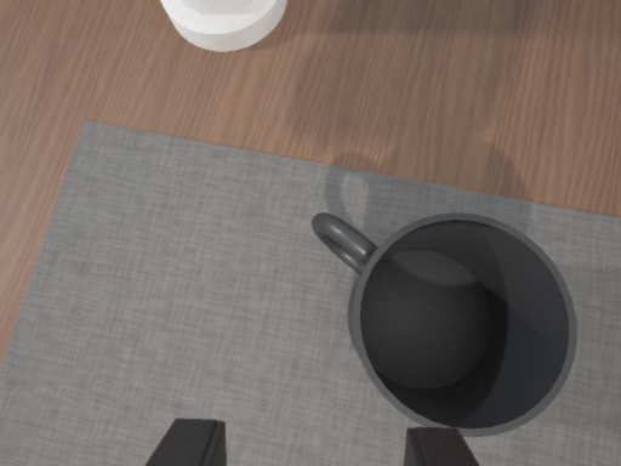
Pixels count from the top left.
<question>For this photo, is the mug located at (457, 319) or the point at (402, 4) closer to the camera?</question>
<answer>The mug located at (457, 319)</answer>
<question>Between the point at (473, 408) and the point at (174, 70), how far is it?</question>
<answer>Roughly 28.4 cm</answer>
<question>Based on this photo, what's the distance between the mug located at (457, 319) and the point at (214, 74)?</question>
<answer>Roughly 23.3 cm</answer>
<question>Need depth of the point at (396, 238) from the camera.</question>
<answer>Roughly 17.3 cm</answer>
